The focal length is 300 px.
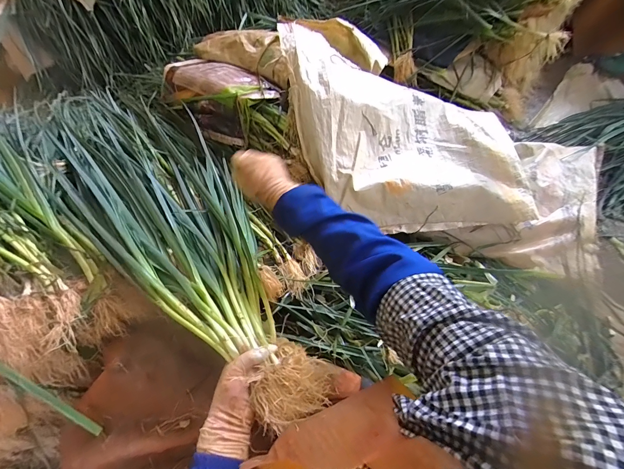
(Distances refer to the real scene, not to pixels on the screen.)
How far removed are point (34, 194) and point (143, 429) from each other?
0.478 metres

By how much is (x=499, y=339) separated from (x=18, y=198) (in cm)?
78.0

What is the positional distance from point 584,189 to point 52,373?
140.8cm

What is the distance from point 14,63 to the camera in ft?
4.295

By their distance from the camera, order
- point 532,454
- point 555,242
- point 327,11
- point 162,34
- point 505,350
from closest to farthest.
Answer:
1. point 532,454
2. point 505,350
3. point 555,242
4. point 162,34
5. point 327,11

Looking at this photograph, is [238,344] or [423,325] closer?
[423,325]

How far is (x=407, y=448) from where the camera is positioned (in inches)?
9.51

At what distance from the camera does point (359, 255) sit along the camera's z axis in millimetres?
412

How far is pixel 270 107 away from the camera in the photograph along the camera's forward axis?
0.767 meters

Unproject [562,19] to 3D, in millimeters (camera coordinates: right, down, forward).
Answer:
(805, -692, 978)

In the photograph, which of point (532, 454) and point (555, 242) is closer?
point (532, 454)

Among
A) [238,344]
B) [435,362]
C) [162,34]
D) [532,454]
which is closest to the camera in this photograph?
[532,454]

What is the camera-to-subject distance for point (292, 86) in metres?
0.716

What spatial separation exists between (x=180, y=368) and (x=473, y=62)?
133.7cm

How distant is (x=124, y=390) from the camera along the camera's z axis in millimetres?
489

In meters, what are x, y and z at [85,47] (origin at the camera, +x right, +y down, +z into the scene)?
(-0.907, -0.747, 1.214)

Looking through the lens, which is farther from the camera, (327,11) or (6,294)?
(327,11)

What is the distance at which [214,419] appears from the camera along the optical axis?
1.296 feet

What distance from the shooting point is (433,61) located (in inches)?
46.03

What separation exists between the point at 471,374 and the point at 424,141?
2.462 ft

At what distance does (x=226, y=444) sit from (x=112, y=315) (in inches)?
12.26

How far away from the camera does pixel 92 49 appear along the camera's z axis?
1217 millimetres

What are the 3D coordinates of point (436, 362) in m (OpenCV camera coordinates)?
(0.117, 0.120, 0.284)
